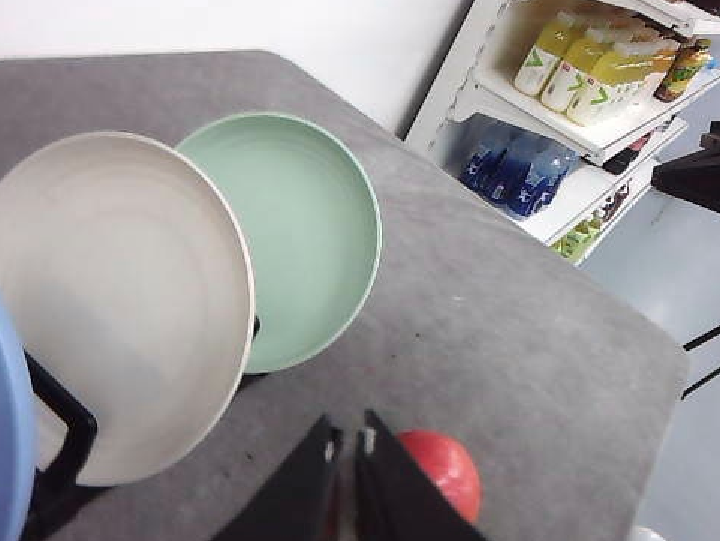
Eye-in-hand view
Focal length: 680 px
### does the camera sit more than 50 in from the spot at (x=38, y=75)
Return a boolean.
False

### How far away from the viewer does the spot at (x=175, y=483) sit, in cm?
Roughly 45.1 cm.

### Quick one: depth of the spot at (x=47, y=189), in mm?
It's roughly 432 mm from the lens.

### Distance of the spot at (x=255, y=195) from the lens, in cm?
About 55.0 cm.

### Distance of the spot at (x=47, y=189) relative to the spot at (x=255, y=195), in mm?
Looks like 165 mm.

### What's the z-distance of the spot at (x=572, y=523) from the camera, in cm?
Somewhere near 57.2 cm.

